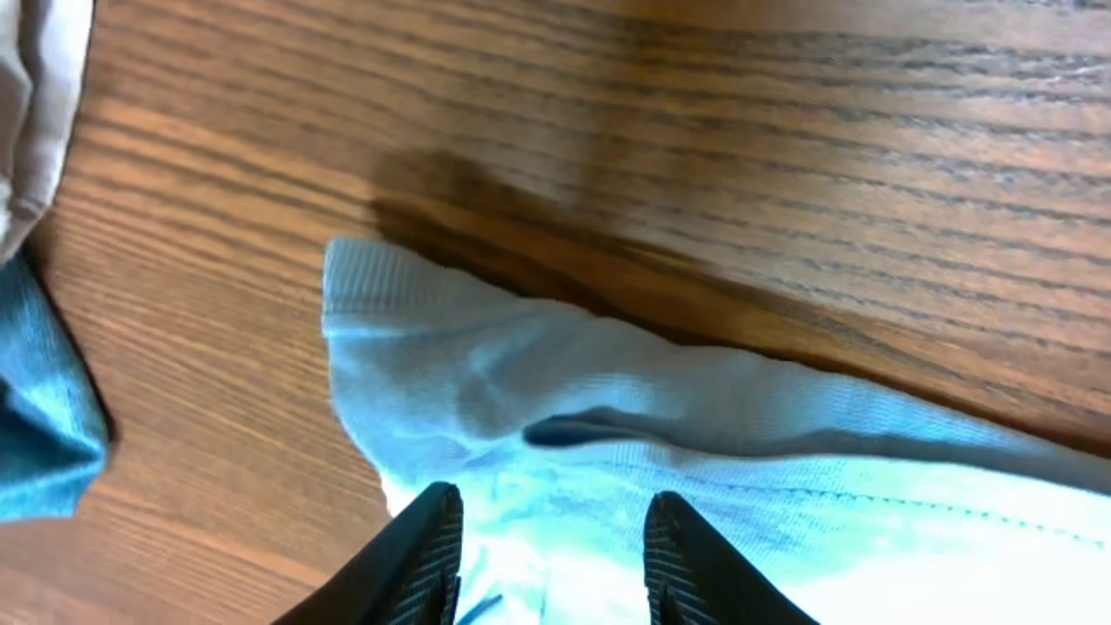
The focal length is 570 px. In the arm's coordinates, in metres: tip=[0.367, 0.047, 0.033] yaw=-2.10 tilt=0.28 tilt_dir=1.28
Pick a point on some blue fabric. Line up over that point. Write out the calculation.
Blue fabric: at (52, 422)
Where the gripper would land: (575, 449)
Offset right in the picture ≈ -0.176 m
Offset up in the picture ≈ -0.045 m (measured in the arm's xy plane; from this camera angle, the point appears above the landing spot)
Picture right, in the arm's axes = (cos(yaw), sin(yaw)) = (cos(-2.10), sin(-2.10)) = (-0.505, -0.863)
Picture up, in the arm's axes = (-sin(yaw), cos(yaw)) = (0.863, -0.505)
Move = offset right × picture right + offset up × picture up = -0.176 × (-0.505, -0.863) + (-0.045) × (0.863, -0.505) = (0.050, 0.175) m
New position = tip + move = (0.367, 0.047) + (0.050, 0.175) = (0.417, 0.222) m
Distance to move = √(0.050² + 0.175²) = 0.182 m
Lined up to begin with (within 0.02 m)? 0.182 ≥ 0.02, so no
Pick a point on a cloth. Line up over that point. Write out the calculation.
Cloth: at (912, 514)
Where the gripper would land: (575, 449)
Offset right in the picture ≈ 0.063 m
Offset up in the picture ≈ -0.006 m
Picture right, in the arm's axes = (cos(yaw), sin(yaw)) = (cos(-2.10), sin(-2.10)) = (-0.505, -0.863)
Picture up, in the arm's axes = (-sin(yaw), cos(yaw)) = (0.863, -0.505)
Move = offset right × picture right + offset up × picture up = 0.063 × (-0.505, -0.863) + (-0.006) × (0.863, -0.505) = (-0.037, -0.051) m
New position = tip + move = (0.367, 0.047) + (-0.037, -0.051) = (0.330, -0.004) m
Distance to move = √((-0.037)² + (-0.051)²) = 0.063 m
Lined up to begin with (within 0.02 m)? 0.063 ≥ 0.02, so no
